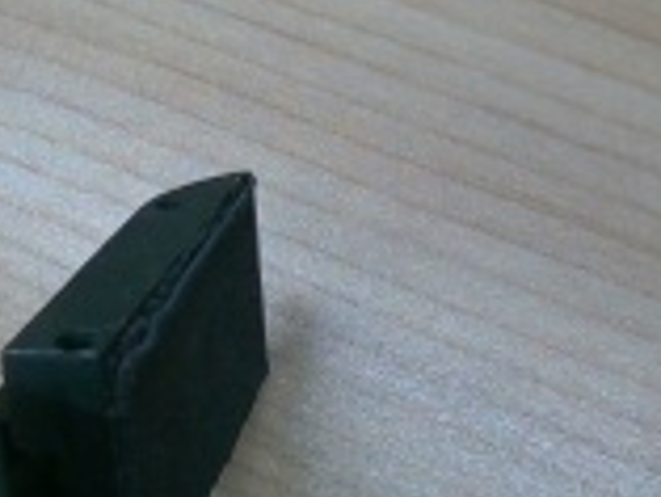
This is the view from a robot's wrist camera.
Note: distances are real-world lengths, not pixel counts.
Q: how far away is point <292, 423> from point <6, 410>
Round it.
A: Around 4 cm, point to point.
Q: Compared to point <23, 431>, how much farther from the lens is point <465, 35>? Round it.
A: Close to 6 cm.
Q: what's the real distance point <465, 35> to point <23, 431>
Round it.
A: Straight line: 8 cm.
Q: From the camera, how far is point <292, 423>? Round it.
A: Roughly 11 cm.
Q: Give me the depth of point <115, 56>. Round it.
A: Estimated at 13 cm.
